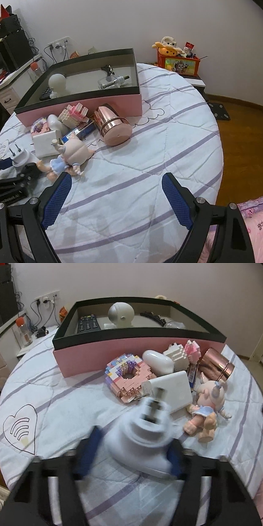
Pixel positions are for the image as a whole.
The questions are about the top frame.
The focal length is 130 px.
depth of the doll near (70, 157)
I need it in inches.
About 6.2 in

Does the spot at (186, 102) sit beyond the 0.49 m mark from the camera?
No

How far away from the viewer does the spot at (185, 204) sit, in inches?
About 2.8 in

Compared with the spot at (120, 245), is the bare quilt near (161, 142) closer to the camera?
No

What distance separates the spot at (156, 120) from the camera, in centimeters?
About 22.1 cm

